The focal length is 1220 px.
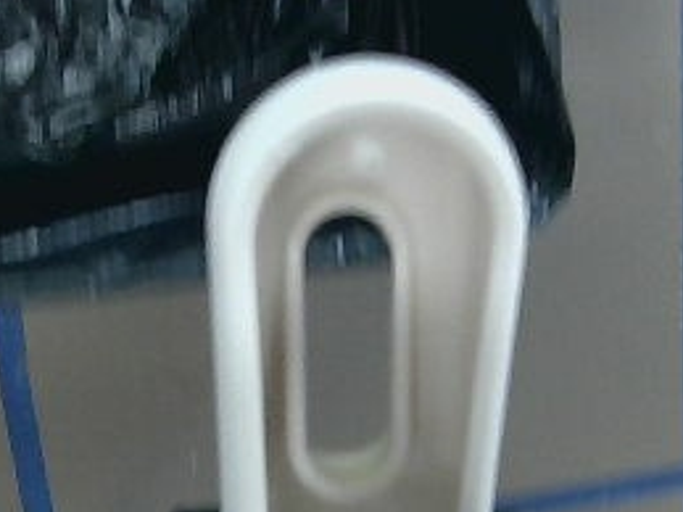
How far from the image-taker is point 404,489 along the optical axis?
0.15m

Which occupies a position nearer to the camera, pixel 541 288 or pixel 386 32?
pixel 386 32

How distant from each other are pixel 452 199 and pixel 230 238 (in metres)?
0.03

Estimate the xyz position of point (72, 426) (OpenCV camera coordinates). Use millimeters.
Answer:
(-86, 55, 385)

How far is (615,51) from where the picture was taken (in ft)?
1.35

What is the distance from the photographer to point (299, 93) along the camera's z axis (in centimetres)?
12.7

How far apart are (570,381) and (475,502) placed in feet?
0.96

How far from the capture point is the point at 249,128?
5.06 inches

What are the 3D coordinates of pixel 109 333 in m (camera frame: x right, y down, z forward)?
(-0.074, 0.025, 0.383)

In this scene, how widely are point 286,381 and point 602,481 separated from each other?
31.8 cm

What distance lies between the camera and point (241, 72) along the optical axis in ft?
1.22

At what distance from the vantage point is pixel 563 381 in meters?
0.43

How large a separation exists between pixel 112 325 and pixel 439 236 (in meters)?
0.26

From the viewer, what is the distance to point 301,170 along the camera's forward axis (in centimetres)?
13.4

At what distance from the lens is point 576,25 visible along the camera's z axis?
0.41 m

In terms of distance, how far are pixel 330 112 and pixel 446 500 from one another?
5.1 centimetres

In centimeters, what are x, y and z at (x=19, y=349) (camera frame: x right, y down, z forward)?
(-10.2, 3.0, 37.9)

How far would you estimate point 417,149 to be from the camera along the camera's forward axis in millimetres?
134
